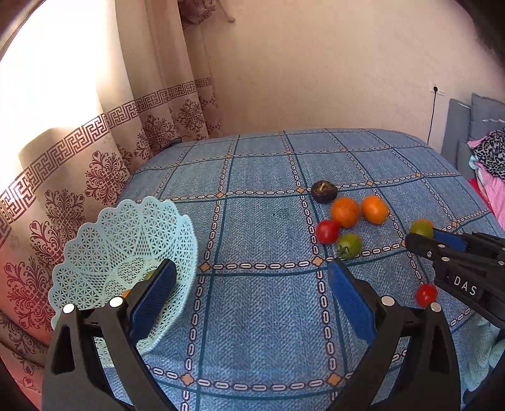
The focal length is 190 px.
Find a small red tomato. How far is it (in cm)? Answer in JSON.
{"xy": [327, 230], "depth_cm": 20.8}
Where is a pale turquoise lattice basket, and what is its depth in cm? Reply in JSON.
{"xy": [113, 251], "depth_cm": 22.4}
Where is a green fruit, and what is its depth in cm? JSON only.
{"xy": [349, 244], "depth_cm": 18.4}
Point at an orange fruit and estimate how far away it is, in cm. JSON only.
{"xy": [346, 213], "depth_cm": 21.5}
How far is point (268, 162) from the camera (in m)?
0.369
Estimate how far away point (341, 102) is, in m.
0.923
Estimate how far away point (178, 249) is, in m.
0.213
